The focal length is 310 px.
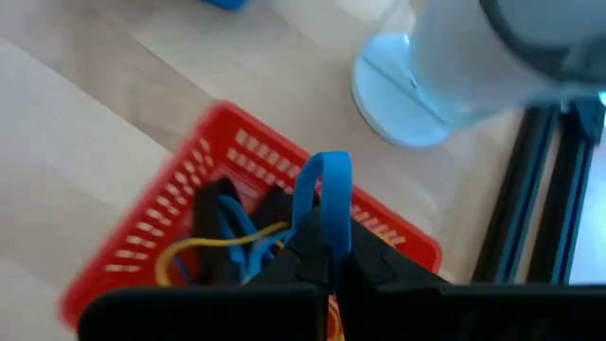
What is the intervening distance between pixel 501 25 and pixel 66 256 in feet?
0.77

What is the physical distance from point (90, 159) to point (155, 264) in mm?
73

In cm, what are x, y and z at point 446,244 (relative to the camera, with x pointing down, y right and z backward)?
(6.2, 11.9, -25.1)

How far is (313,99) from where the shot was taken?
240 millimetres

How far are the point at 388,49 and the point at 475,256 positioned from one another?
0.19 meters

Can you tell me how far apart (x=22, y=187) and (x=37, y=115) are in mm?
42

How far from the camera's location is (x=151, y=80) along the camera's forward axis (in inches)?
7.96

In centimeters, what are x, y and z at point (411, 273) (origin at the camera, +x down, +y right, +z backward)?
(2.1, 2.3, -6.3)

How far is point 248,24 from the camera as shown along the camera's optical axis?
236 mm

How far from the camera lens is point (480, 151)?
287 mm

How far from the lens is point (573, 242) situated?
0.889 ft

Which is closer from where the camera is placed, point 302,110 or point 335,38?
point 302,110

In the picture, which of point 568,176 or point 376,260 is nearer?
point 376,260

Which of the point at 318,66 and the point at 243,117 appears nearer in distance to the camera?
the point at 243,117

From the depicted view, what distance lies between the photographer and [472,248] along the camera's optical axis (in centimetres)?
25.9

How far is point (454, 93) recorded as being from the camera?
213mm

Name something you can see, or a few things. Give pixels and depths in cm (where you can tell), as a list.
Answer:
- red basket [142,236]: 14.5 cm
- blue rubber band [326,193]

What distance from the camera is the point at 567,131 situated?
12.59 inches
